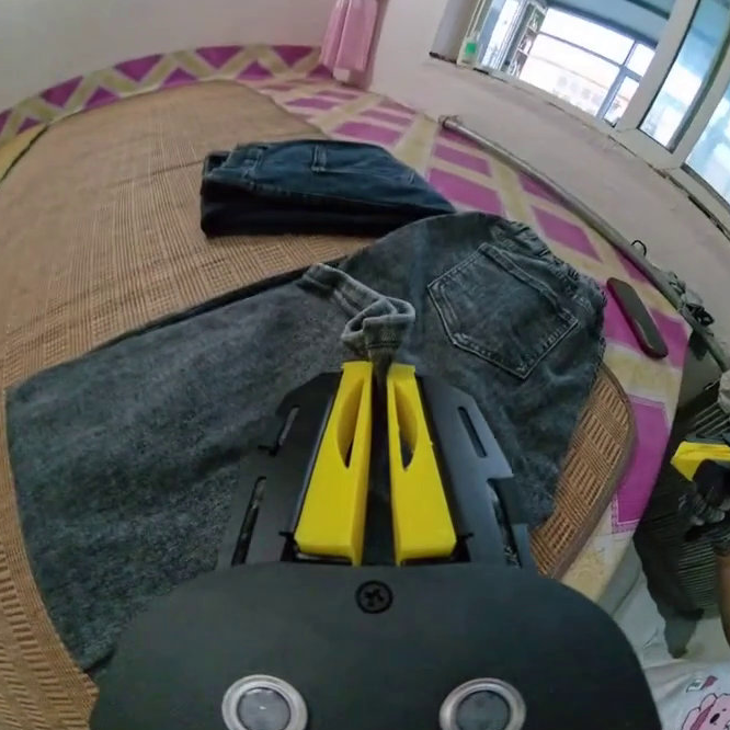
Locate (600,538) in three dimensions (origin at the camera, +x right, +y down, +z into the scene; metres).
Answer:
(0.232, 0.177, 0.225)

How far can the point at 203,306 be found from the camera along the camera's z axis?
0.874ft

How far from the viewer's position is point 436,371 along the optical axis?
27.0 cm

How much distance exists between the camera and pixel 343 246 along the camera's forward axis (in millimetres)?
375

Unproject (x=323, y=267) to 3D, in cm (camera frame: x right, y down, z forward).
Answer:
(-4.1, -9.5, 29.6)

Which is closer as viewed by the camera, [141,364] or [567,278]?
[141,364]

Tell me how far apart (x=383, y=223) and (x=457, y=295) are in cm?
15.6

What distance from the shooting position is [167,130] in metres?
0.542

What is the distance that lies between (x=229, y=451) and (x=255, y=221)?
28.2 cm

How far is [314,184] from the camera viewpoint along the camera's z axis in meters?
0.364

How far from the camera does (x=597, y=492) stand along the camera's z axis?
249mm

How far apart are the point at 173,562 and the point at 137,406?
117 millimetres

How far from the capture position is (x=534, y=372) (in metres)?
0.291

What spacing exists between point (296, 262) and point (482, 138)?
3.486ft

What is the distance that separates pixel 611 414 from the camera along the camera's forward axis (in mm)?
304

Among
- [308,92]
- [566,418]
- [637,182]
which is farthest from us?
[308,92]

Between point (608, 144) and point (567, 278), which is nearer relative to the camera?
point (567, 278)

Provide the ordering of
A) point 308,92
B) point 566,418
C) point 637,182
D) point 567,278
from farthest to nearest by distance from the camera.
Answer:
point 308,92, point 637,182, point 567,278, point 566,418

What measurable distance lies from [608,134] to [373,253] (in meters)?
1.033

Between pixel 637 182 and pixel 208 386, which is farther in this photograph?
pixel 637 182

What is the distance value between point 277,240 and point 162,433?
260mm

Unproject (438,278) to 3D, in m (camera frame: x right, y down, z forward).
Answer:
(0.084, -0.099, 0.342)

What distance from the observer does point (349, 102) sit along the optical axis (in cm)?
101.9
